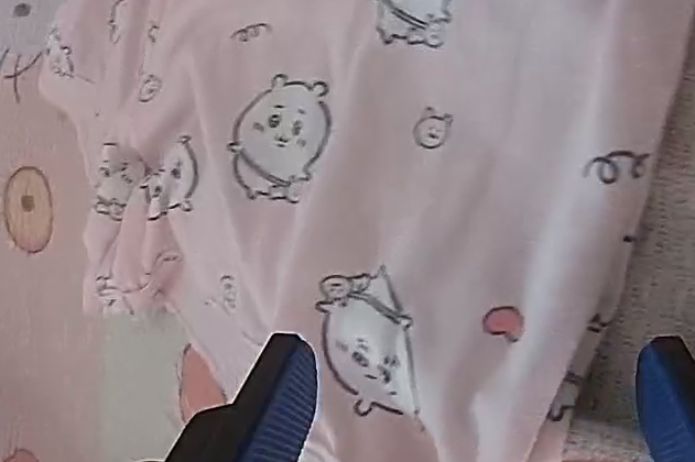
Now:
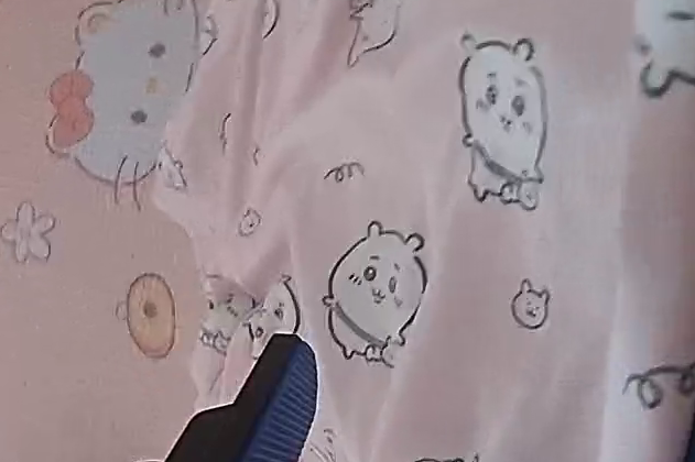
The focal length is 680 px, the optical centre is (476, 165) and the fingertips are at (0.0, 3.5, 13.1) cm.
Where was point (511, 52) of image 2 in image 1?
out of view
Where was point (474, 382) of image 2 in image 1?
[378, 202]
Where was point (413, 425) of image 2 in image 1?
[320, 248]
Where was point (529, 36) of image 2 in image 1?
out of view
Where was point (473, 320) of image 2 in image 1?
[377, 148]
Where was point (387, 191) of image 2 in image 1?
[292, 46]
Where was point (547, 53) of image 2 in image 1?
out of view
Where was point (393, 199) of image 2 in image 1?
[299, 53]
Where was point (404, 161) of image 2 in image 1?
[312, 17]
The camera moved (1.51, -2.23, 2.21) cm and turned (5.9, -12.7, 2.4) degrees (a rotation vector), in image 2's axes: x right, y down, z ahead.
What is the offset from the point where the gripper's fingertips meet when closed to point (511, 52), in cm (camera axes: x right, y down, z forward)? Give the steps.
Match in image 1: out of view, so can't triangulate
Estimated depth ≈ 16.0 cm
Right of the camera = (x - centre x) · depth / focal length = (511 - 476) · 16.0 / 680 = 0.8 cm
Down from the camera = (y - centre y) · depth / focal length = (52 - 165) · 16.0 / 680 = -2.7 cm
From the fingertips = (right, down, depth) - fingertips = (0.8, -2.7, 16.0) - (0.0, 3.5, 13.1) = (0.8, -6.2, 2.9) cm
Would the fingertips close on that exact spot? no
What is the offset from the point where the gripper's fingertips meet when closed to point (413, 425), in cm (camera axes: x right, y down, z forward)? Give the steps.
Match in image 1: (320, 248)
Lens distortion: too large to triangulate
Estimated depth ≈ 15.8 cm
Right of the camera ≈ -1.5 cm
Down from the camera ≈ 6.4 cm
From the fingertips = (right, down, depth) - fingertips = (-1.5, 6.4, 15.8) - (0.0, 3.5, 13.1) = (-1.5, 2.9, 2.7) cm
Would the fingertips close on that exact spot? no
